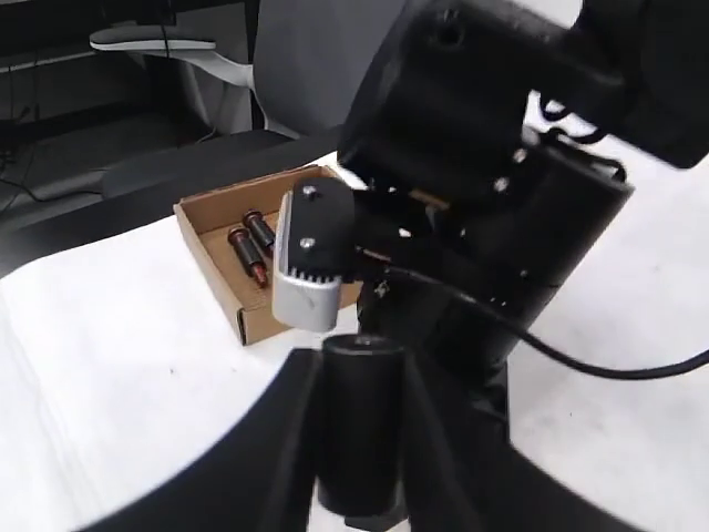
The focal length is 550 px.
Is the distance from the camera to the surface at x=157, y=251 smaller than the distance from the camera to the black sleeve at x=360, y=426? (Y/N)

N

